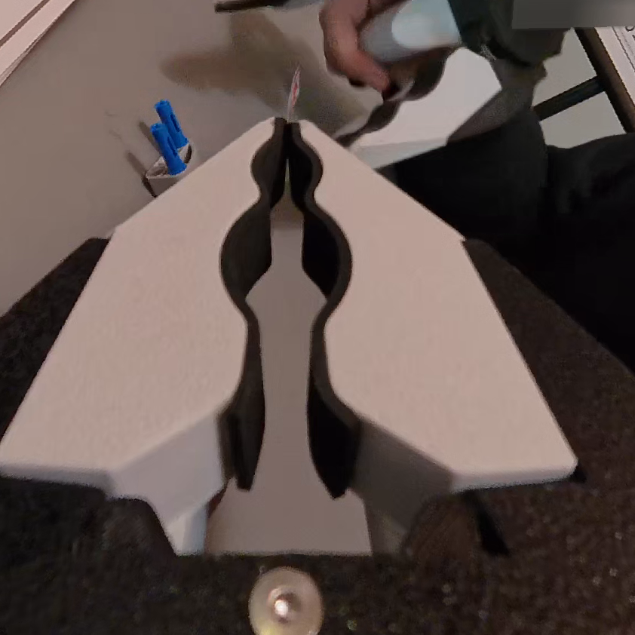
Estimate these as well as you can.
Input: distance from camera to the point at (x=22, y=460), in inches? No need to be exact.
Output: 3 in
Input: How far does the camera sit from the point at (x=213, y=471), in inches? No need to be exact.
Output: 3 in
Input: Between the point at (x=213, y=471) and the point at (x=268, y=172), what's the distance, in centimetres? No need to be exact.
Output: 6 cm
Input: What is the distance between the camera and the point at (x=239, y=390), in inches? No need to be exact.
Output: 3 in
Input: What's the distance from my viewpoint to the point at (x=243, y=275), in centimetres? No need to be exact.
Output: 10 cm
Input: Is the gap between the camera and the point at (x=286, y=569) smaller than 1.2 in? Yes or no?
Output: no
